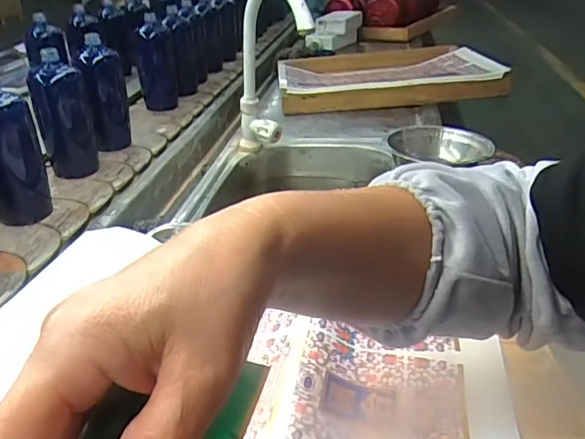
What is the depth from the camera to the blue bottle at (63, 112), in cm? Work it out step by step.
Edge pixels: (45, 48), (80, 178)
Actual size across the view ≈ 22.5 cm
Apparent size = √((80 − 45)² + (178 − 48)²) = 135 px
Focal length ≈ 500 px
Depth = focal length × actual size / apparent size = 500 × 22.5 / 135 = 83.3 cm
